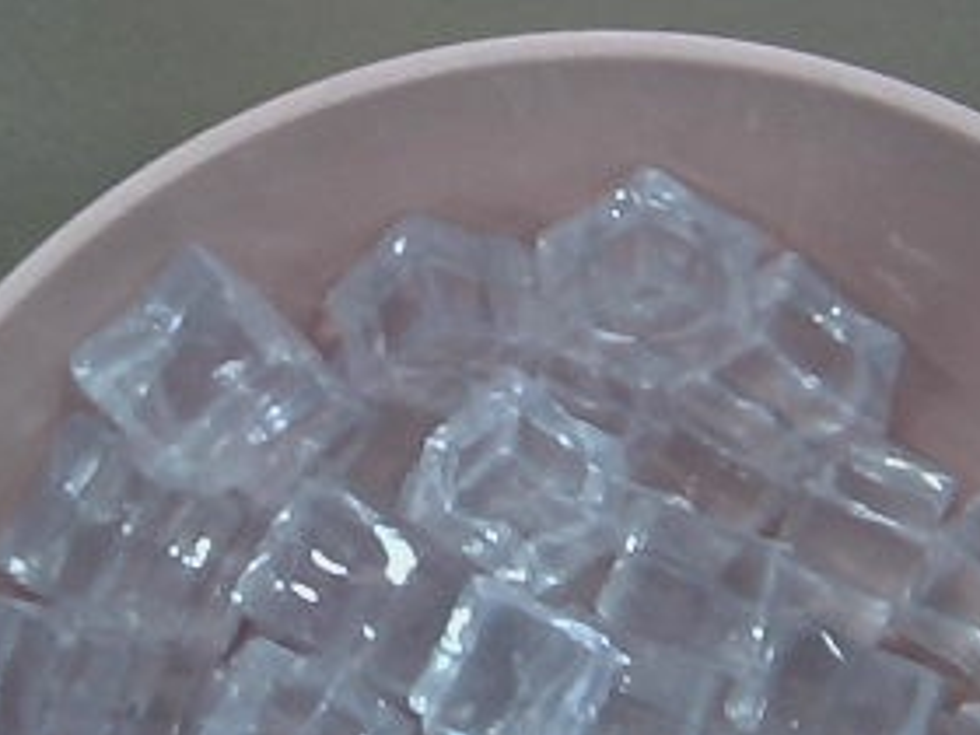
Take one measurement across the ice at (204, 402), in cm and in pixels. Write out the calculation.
Real span ≈ 2.7 cm
Edge pixels: (140, 462), (286, 327)
Span in the image = √((286 − 140)² + (462 − 327)²) = 199 px
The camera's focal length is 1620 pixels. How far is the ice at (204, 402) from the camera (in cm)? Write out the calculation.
Distance = focal length × real span / span in the image = 1620 × 2.7 / 199 = 22.0 cm
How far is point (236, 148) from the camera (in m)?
0.193
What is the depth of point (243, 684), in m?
0.227
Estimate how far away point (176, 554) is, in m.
0.220
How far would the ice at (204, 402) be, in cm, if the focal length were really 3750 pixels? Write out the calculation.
Distance = focal length × real span / span in the image = 3750 × 2.7 / 199 = 50.9 cm
